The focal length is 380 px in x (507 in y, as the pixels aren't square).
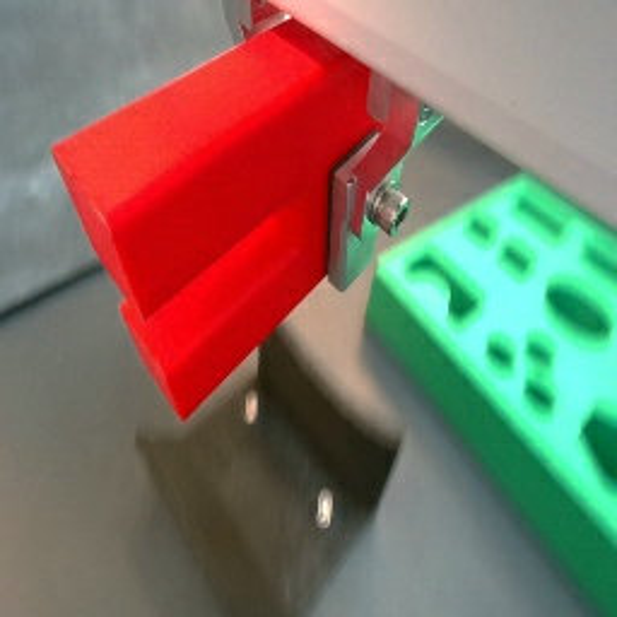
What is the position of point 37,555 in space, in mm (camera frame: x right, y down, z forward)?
(-158, 111, 223)

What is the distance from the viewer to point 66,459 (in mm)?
256

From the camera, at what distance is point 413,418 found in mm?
297

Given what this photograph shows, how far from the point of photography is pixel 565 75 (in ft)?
0.19

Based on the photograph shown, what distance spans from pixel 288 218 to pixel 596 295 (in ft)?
1.05

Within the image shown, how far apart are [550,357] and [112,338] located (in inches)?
13.65

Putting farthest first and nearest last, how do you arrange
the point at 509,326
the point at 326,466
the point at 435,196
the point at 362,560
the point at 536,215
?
the point at 435,196, the point at 536,215, the point at 509,326, the point at 326,466, the point at 362,560

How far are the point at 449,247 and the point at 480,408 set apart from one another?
4.76 inches

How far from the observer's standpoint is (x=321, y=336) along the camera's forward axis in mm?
335

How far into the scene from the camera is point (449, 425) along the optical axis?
0.960ft

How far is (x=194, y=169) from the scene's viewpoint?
8.5cm

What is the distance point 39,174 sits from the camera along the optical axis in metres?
0.33

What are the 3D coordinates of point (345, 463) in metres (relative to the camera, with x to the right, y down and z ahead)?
(0.030, 0.078, 0.250)

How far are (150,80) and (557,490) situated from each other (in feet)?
1.46

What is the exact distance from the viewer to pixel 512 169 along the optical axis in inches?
20.71

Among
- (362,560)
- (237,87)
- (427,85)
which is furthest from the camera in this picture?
(362,560)

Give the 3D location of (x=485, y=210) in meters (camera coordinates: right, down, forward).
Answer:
(0.186, -0.074, 0.377)

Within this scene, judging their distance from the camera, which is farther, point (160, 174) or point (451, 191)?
point (451, 191)

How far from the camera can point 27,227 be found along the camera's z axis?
0.33 metres

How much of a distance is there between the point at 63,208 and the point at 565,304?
0.46m

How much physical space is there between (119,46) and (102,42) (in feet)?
0.05

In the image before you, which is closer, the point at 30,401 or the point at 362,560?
the point at 362,560

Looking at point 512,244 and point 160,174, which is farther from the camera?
point 512,244
